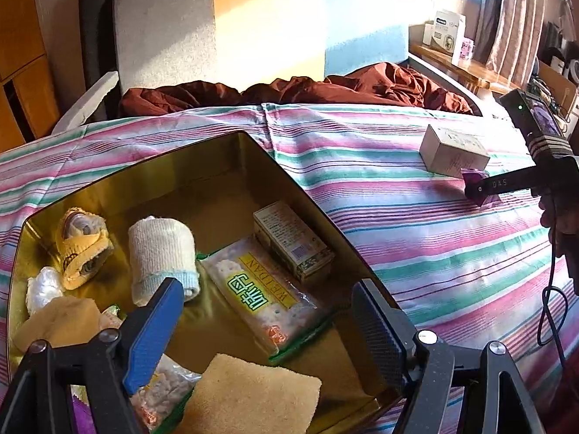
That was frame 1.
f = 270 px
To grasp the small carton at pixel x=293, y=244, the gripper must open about 3.3 cm.
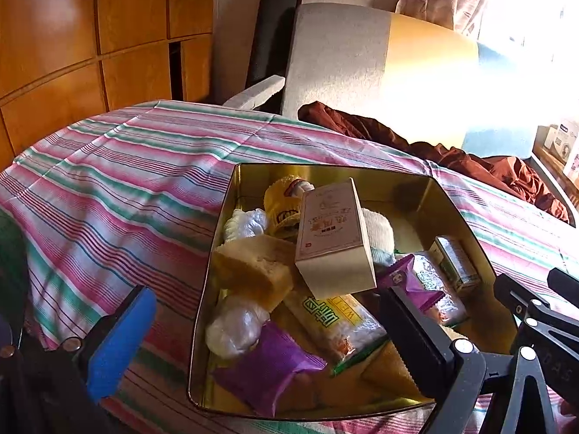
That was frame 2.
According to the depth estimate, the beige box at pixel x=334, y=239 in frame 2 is 18.4 cm from the camera.
